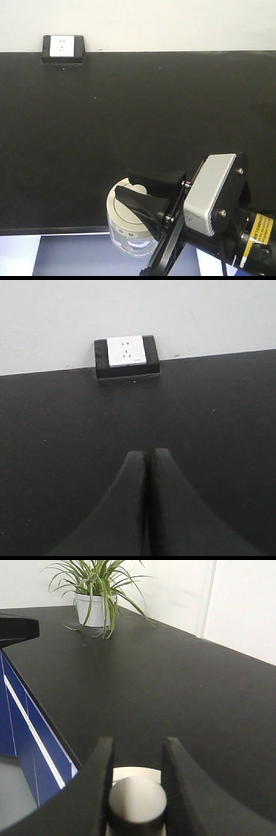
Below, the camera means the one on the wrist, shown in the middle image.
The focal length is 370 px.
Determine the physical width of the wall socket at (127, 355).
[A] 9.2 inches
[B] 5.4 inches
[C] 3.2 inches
C
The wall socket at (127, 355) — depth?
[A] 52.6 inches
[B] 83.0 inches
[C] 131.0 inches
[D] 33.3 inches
D
